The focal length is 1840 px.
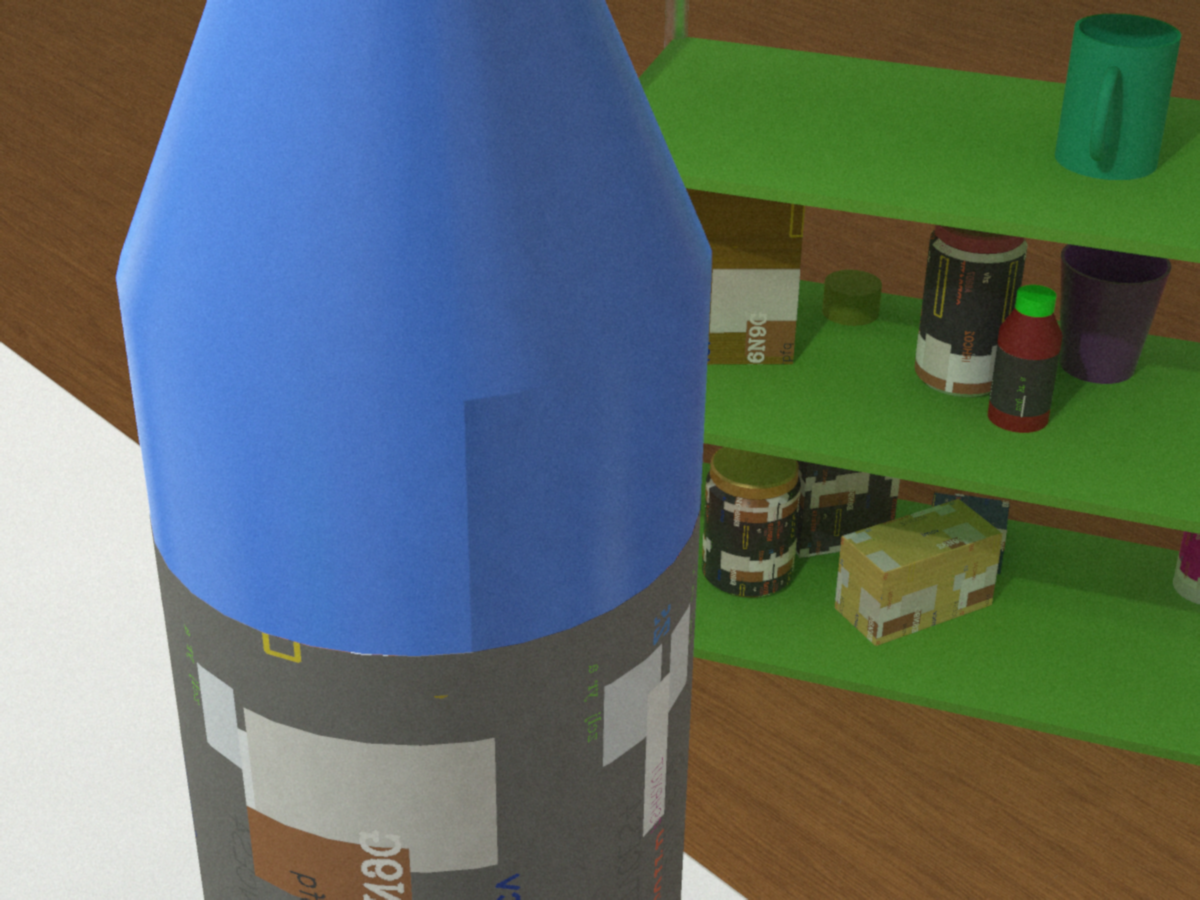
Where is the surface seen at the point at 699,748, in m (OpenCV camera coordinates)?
(0.081, 0.242, 1.495)

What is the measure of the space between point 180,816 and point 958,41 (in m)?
2.70

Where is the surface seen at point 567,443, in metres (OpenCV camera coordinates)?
(-0.004, -0.001, 0.215)

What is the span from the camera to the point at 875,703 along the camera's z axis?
60.85 inches

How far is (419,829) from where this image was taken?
0.24m

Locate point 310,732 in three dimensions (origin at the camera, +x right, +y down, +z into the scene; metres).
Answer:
(-0.037, 0.036, 0.234)

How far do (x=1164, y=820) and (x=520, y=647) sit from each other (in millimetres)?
1311

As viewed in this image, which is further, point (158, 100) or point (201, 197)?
point (158, 100)

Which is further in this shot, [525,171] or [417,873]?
[417,873]

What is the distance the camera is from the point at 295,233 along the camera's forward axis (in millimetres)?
205

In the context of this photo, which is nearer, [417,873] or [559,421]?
[559,421]

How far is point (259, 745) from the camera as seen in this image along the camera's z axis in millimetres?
240

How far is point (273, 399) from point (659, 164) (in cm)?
5.5

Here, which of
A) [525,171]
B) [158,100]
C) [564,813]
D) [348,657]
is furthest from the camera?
[158,100]

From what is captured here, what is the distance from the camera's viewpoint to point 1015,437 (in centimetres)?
147.3

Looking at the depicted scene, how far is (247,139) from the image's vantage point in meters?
0.21

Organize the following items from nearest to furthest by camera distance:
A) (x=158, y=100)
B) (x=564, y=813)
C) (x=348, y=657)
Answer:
(x=348, y=657), (x=564, y=813), (x=158, y=100)

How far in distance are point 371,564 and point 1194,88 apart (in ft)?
9.06

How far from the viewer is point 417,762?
0.23 meters

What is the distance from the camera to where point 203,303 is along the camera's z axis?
211 millimetres

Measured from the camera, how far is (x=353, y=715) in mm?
231

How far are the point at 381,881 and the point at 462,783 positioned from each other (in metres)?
0.02

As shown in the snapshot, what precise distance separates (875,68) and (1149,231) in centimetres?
35.1
